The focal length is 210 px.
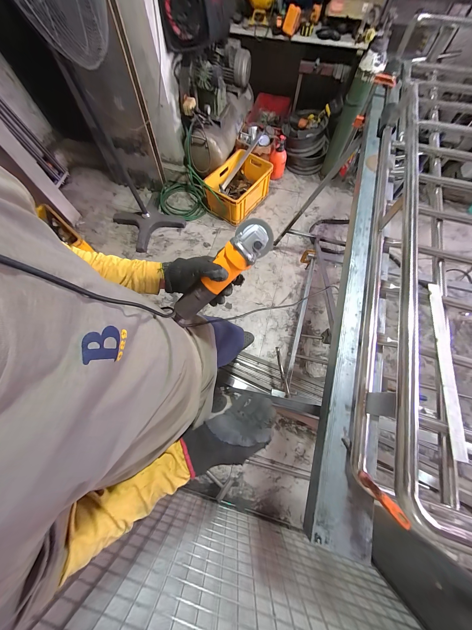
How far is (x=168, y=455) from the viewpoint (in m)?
0.359

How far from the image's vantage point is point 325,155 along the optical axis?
2082 millimetres

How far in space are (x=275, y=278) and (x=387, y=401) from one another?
139.3 cm

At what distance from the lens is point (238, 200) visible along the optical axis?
1667 millimetres

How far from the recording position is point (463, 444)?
36.7 centimetres

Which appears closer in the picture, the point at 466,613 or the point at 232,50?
the point at 466,613

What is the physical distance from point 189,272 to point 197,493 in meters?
1.306

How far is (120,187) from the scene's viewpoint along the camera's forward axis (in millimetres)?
2079

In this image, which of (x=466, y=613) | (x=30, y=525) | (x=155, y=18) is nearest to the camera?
(x=30, y=525)

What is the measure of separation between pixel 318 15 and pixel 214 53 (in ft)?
2.990

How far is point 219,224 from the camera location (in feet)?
6.183

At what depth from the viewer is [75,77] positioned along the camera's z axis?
3.322ft

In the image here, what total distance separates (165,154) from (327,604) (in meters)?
2.901

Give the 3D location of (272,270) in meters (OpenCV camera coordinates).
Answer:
(0.299, -0.372, 1.715)

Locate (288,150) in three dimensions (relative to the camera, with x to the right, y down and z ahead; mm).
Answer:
(520, -1616, 2032)

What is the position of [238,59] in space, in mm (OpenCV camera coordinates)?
(18, -2008, 1624)

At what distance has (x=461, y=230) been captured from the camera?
1.826 m

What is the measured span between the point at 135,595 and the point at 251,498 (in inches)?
29.64

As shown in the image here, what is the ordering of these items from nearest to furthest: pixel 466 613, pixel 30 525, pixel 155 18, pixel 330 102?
pixel 30 525, pixel 466 613, pixel 155 18, pixel 330 102

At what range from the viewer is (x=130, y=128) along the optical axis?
1.562 meters

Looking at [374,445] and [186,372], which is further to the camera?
[374,445]

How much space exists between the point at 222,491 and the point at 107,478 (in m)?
1.174

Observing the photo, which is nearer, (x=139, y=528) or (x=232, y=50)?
(x=139, y=528)
